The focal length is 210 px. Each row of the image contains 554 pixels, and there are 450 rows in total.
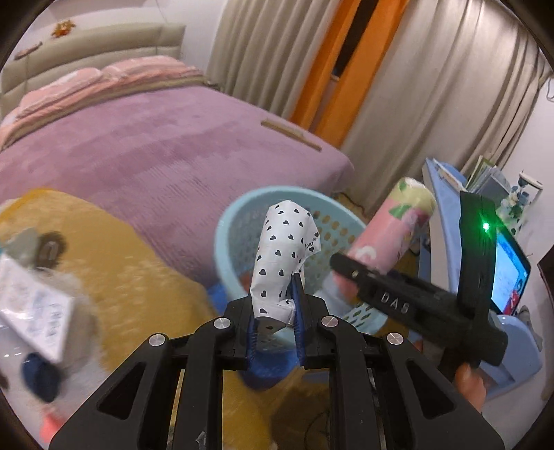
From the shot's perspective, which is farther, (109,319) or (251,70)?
(251,70)

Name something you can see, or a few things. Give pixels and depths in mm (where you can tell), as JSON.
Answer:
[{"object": "light blue perforated basket", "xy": [229, 225], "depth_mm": 253}, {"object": "blue plastic chair", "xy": [512, 353]}, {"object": "yellow plush rug", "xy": [114, 273], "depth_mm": 143}, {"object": "purple cover", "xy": [145, 149], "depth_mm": 584}, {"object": "lit screen", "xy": [509, 273]}, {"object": "cup", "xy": [391, 235], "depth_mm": 161}]

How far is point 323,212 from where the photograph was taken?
14.81 inches

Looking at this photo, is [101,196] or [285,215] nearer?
[285,215]

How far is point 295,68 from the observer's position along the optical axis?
4.575 ft

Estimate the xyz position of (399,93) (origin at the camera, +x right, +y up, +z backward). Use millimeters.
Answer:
(861, 956, -1096)

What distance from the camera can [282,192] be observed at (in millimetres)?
339

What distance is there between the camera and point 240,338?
0.237ft

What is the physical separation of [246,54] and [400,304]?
88.00 inches

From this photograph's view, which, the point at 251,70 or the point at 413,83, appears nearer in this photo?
the point at 413,83

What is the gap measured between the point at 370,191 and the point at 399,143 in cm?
47.3

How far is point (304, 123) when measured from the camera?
162.4cm

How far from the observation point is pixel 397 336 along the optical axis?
6.1cm

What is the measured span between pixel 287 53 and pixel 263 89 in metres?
0.419

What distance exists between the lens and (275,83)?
1582 millimetres

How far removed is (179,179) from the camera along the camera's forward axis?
0.532 metres

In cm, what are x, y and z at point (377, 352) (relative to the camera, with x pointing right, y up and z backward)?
(3.5, -4.4, -6.0)

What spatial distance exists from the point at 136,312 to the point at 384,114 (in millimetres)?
1681
